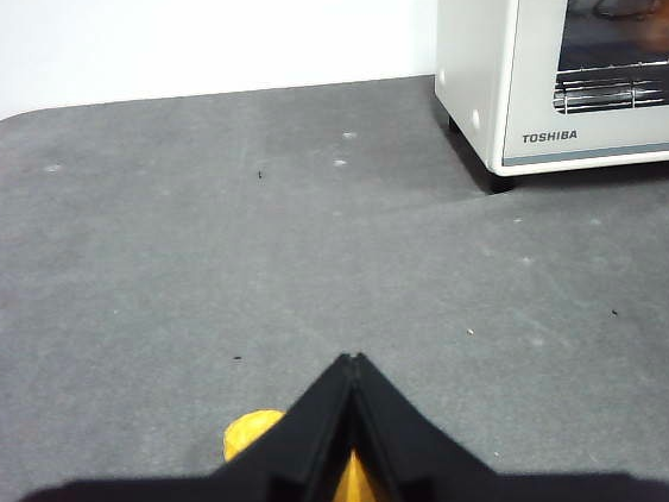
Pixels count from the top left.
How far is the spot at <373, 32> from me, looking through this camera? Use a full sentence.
From the lens, the spot at <373, 32> is about 27.9 inches away.

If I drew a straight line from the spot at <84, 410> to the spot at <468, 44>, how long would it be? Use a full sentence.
In the real scene, the spot at <84, 410> and the spot at <468, 44> are separated by 14.8 inches, point to point.

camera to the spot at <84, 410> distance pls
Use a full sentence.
Along the camera's viewing axis, the spot at <84, 410> is 10.9 inches out.

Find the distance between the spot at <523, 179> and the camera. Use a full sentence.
The spot at <523, 179> is at a depth of 17.8 inches.

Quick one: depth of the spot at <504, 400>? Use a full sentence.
The image puts the spot at <504, 400> at a depth of 10.2 inches.

